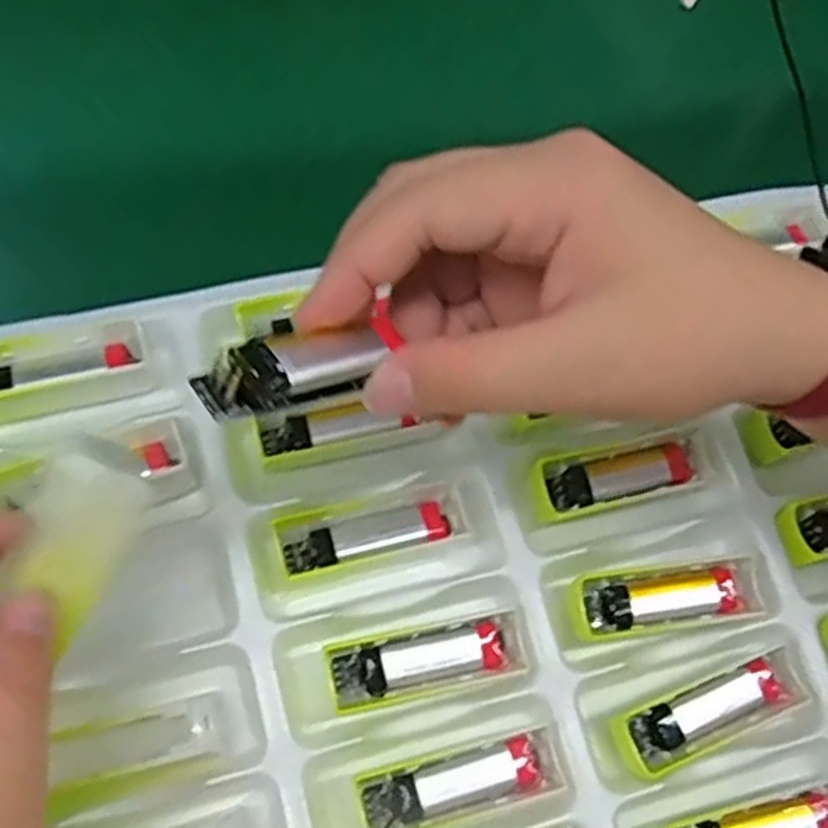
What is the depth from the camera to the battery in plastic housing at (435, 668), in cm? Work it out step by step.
Opposite edges: (331, 681), (514, 642)
True span across the line of sight ≈ 7.5 cm
Apparent span = √((514 − 331)² + (681 − 642)²) = 187 px
Focal length ≈ 870 px
Depth = focal length × true span ÷ apparent span = 870 × 7.5 ÷ 187 = 34.9 cm
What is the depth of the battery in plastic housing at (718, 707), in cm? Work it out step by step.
Opposite edges: (620, 755), (793, 670)
True span across the line of sight ≈ 7.9 cm
Apparent span = √((793 − 620)² + (755 − 670)²) = 193 px
Depth = focal length × true span ÷ apparent span = 870 × 7.9 ÷ 193 = 35.6 cm
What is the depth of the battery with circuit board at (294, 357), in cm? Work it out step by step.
Opposite edges: (192, 390), (400, 336)
True span across the line of sight ≈ 5.9 cm
Apparent span = √((400 − 192)² + (390 − 336)²) = 215 px
Depth = focal length × true span ÷ apparent span = 870 × 5.9 ÷ 215 = 23.9 cm
